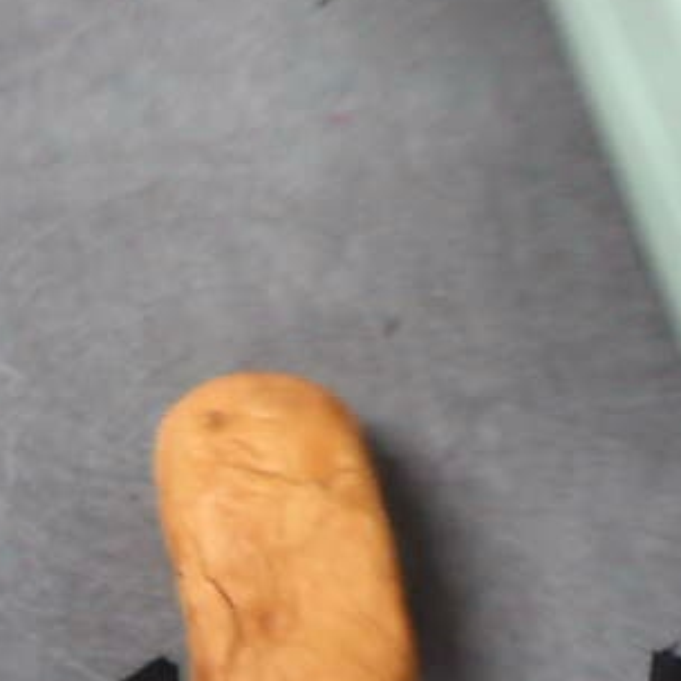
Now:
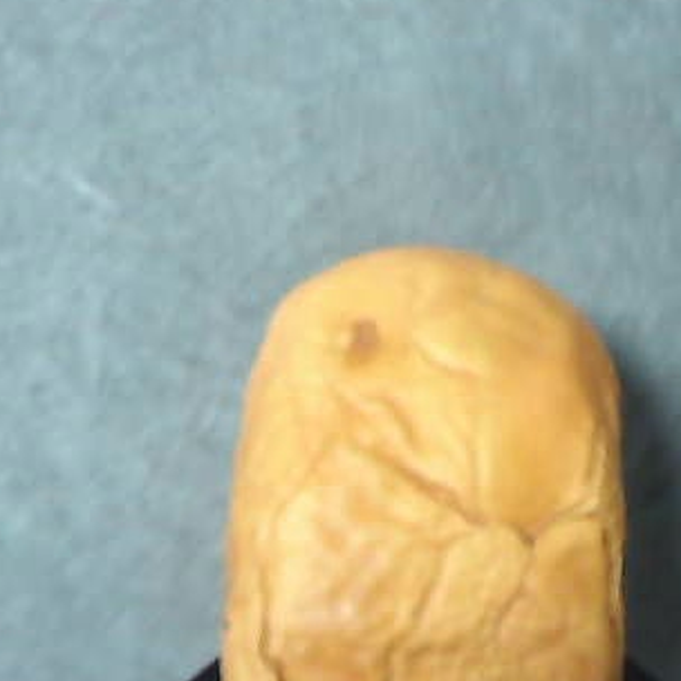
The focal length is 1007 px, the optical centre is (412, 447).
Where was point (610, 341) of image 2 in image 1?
hidden
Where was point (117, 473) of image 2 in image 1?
[27, 541]
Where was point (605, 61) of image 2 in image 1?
[324, 289]
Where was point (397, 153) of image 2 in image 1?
[204, 342]
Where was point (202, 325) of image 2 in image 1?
[83, 447]
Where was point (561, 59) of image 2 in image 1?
[298, 288]
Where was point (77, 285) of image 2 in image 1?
out of view
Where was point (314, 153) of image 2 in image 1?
[153, 344]
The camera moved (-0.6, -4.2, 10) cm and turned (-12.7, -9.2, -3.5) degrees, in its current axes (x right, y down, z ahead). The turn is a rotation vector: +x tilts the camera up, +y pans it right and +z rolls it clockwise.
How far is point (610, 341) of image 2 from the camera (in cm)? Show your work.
Same point in image 1: hidden, so can't triangulate
Estimated depth ~ 15.3 cm
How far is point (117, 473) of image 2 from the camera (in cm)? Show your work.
Same point in image 1: (27, 541)
Lens distortion: small
Without the rotation = (27, 541) rotated by (12.7, 9.2, 3.5) degrees = (204, 299)
Parallax in y = 299 - 473 = -174 px
Pixels from centre = 299 - 447 = -148 px
Depth = (focal length * move down - pixels from centre * move ahead) / parallax = (1007 * (-4.2) - (-148) * 10) / (-174) = (-4229.4 - (-1480)) / (-174) = -2749.4 / (-174) = 15.8 cm
